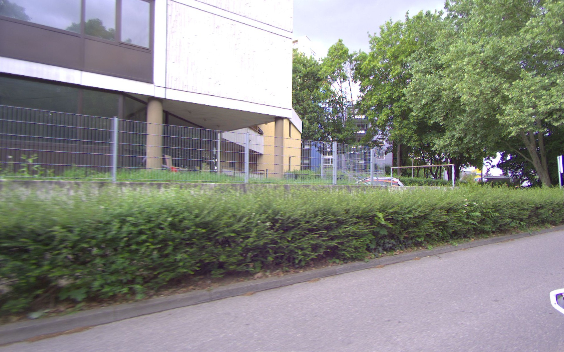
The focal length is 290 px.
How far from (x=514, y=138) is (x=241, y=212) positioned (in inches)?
1408

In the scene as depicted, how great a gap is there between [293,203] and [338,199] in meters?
0.86

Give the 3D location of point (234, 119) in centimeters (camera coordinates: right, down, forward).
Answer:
(-189, -216, 1100)

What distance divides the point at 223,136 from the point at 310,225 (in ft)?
36.2

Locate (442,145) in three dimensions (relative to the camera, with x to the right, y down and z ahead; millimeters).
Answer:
(14142, -2810, 25814)

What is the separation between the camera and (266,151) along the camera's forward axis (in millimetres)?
21271

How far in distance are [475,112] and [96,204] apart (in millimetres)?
25900

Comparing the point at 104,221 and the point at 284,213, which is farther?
the point at 284,213

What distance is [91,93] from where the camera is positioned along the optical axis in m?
8.01

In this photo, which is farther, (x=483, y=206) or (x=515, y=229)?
(x=515, y=229)

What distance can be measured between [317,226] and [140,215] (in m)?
2.54

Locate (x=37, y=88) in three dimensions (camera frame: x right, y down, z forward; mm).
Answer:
(-6517, -2283, 7632)

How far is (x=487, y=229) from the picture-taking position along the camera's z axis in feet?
25.5

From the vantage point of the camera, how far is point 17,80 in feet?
23.2

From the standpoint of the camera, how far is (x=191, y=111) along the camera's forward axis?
32.3ft

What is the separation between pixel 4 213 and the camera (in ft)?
9.60

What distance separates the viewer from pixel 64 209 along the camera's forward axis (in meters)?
3.09

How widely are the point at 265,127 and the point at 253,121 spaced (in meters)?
10.1

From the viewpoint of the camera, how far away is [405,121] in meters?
31.8

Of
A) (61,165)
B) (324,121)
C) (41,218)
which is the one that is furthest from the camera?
(324,121)

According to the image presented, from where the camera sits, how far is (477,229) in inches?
298

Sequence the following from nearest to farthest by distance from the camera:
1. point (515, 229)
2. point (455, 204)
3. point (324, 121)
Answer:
point (455, 204)
point (515, 229)
point (324, 121)

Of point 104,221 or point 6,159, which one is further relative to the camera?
point 6,159
